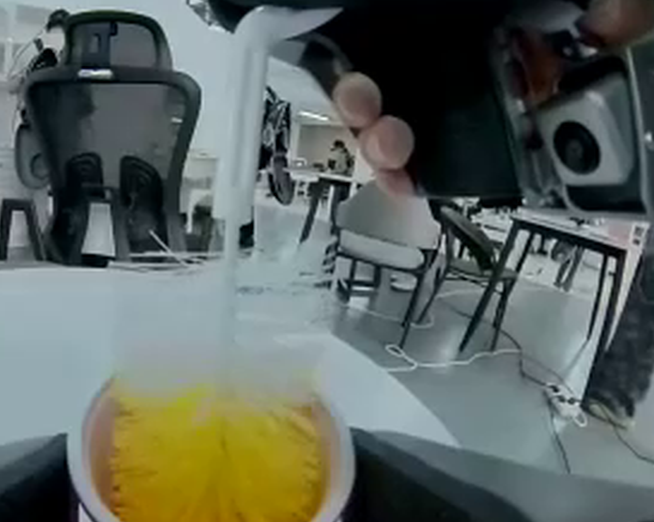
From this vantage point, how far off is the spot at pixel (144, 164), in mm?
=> It's about 926 millimetres away.
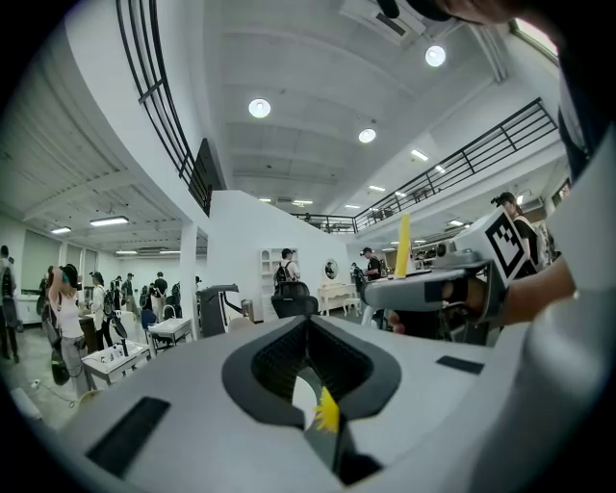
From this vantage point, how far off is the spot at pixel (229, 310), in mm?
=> It's about 2113 millimetres away.
